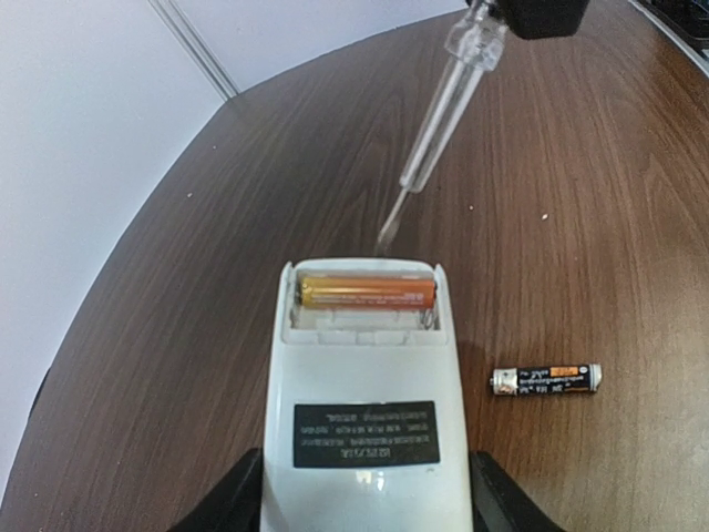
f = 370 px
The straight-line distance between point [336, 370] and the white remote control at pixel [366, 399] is 0.011 m.
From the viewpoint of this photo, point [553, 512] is 0.100 m away.
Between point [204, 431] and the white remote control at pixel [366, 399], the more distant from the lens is point [204, 431].
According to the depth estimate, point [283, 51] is 0.608 m from the camera.
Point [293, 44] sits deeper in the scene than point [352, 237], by 0.364 m.
